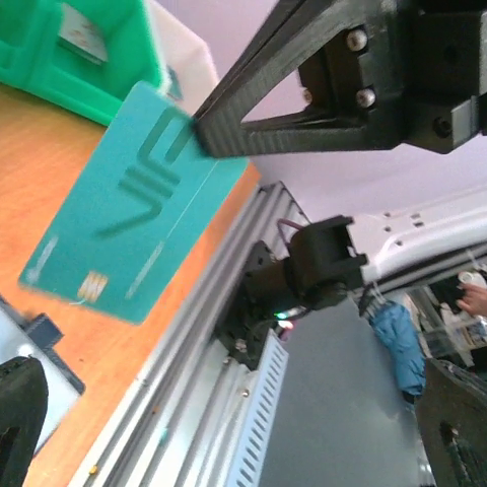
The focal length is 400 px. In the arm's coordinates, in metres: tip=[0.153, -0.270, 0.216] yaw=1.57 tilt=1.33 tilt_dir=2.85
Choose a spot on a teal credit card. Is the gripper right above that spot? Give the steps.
Teal credit card: pixel (148, 192)
Going straight down, the gripper lands: left of the image
Gap right in the image: about -0.018 m (measured in the arm's xy plane; from this camera angle, the point appears right of the landing spot)
Gap up in the image: about 0.072 m
Image right, in the arm's axes = (cos(yaw), sin(yaw)) = (cos(1.57), sin(1.57)) = (0.001, 1.000)
Image up, in the arm's axes = (-sin(yaw), cos(yaw)) = (-1.000, 0.001)
Move = gap right * image right + gap up * image up = -0.018 * (0.001, 1.000) + 0.072 * (-1.000, 0.001) = (-0.072, -0.018) m
New position = tip + move = (0.153, -0.270) + (-0.072, -0.018) = (0.081, -0.288) m
Length of the move = sqrt((-0.072)^2 + (-0.018)^2) = 0.074 m
Lined up (within 0.02 m)? 0.074 >= 0.02, so no
